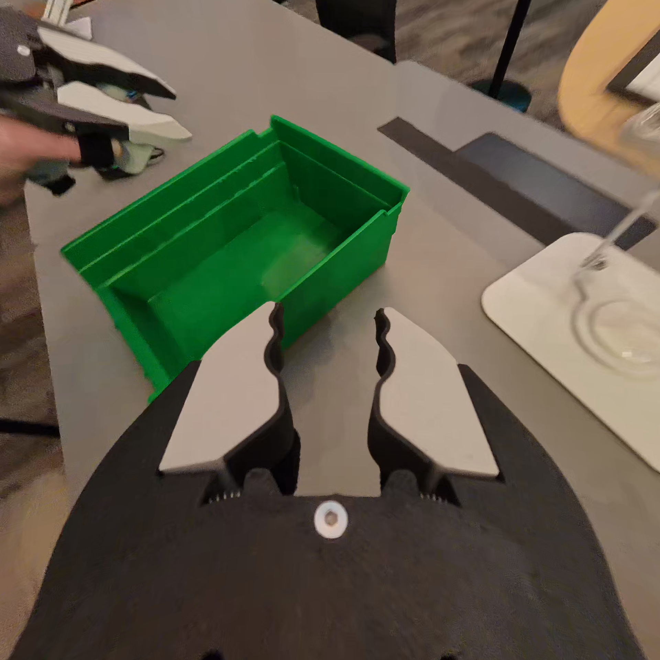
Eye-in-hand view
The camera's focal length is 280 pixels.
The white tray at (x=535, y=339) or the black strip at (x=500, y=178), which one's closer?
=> white tray
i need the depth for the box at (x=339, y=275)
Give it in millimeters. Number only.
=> 275
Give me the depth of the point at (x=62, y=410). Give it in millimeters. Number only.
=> 311
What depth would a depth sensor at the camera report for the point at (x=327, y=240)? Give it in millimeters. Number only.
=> 371
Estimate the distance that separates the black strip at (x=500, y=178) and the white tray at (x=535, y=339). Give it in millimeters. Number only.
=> 244
